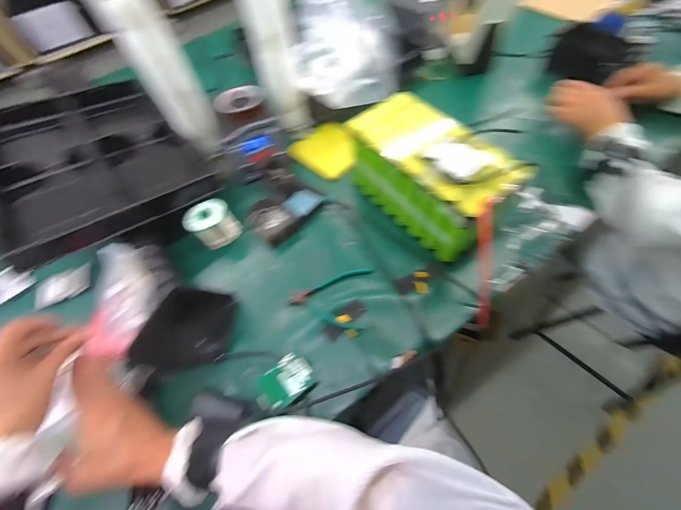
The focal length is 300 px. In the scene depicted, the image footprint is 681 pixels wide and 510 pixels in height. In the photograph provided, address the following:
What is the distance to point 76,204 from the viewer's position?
532 millimetres

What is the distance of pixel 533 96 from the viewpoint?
0.789 m

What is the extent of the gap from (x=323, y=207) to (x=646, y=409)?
130.4 centimetres

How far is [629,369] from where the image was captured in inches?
39.79

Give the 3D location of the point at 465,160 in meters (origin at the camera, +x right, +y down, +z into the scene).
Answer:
(0.187, -0.141, 0.447)

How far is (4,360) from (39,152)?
494 mm

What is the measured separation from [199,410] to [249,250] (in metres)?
0.313

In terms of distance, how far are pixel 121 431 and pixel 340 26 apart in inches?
32.59

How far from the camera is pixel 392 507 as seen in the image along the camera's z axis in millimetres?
272

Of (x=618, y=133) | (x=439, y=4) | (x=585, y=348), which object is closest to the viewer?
(x=618, y=133)

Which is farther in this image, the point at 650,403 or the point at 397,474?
the point at 650,403

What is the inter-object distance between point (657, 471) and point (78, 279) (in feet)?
5.884

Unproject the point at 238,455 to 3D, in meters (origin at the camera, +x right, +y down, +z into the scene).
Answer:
(-0.107, 0.212, 0.315)

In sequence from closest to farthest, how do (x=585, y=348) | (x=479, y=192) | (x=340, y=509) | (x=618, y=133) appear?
(x=340, y=509) < (x=479, y=192) < (x=618, y=133) < (x=585, y=348)

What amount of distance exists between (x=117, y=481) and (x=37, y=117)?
0.762 m

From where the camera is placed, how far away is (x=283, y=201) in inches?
24.08

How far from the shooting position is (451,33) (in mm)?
767

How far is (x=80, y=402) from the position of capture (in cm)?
34.3

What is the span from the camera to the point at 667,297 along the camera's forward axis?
673mm

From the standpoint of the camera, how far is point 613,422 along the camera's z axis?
103.2 centimetres

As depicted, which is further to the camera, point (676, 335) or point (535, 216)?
point (676, 335)

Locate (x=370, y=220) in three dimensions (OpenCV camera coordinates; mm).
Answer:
(60, -69, 588)

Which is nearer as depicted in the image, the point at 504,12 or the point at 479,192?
the point at 479,192
